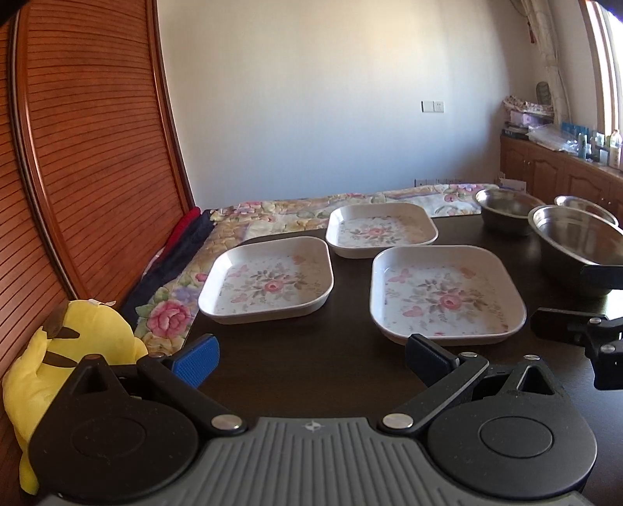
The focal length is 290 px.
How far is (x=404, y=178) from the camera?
6.589 ft

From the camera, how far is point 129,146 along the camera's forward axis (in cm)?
76.1

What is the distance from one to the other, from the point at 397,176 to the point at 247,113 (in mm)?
1188

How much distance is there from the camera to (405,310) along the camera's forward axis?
0.860 ft

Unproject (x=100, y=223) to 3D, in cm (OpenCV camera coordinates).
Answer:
(-60.0, -12.8, 64.2)

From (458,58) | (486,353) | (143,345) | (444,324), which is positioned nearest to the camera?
(486,353)

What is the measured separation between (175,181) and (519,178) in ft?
7.072

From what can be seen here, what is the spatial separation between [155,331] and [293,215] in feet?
2.668

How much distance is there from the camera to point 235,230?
1119 millimetres

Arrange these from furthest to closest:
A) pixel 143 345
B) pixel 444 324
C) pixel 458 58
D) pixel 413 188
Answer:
pixel 458 58 > pixel 413 188 > pixel 143 345 > pixel 444 324

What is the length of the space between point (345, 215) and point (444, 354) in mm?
373

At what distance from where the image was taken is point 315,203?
1337mm

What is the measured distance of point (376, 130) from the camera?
184.2cm

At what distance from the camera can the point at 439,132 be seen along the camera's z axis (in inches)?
70.98

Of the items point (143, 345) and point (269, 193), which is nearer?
point (143, 345)

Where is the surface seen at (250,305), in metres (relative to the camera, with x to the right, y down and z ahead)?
(-0.067, 0.039, 0.302)

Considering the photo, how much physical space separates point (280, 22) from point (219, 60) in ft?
1.680

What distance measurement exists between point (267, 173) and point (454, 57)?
167.7cm

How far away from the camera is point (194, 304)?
2.308 ft

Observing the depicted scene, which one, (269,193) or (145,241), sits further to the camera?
(269,193)

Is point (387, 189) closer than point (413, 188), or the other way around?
point (413, 188)

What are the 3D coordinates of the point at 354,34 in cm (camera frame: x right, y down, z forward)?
(27.4, -160.1, 147.6)

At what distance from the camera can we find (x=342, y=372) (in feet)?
0.706
